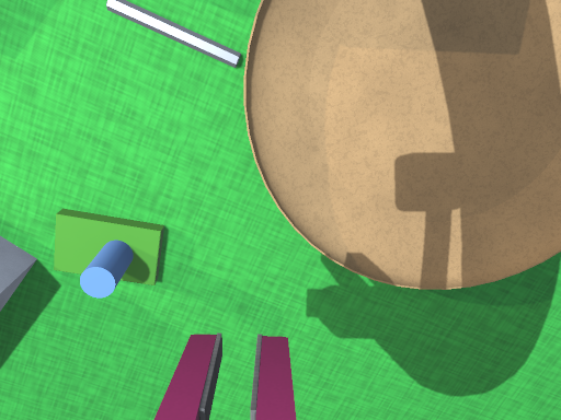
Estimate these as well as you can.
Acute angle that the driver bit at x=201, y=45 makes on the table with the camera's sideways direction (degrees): 24 degrees
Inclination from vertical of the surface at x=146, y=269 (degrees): 90 degrees
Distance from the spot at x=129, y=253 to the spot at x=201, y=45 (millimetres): 140 millimetres
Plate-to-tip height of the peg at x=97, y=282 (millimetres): 40 millimetres
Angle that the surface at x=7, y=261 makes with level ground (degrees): 90 degrees
